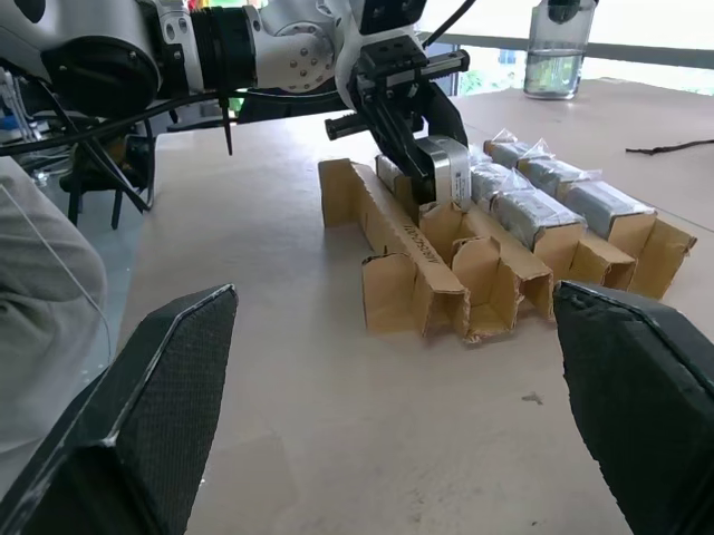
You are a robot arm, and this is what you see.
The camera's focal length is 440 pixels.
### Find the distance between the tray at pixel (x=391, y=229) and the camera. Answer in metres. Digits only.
0.257

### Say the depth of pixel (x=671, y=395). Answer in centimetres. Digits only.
6.1

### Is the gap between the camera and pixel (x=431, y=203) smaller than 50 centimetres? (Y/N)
Y

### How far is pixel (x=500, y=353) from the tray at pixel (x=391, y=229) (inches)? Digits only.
3.6

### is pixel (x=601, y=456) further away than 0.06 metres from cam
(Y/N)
Y

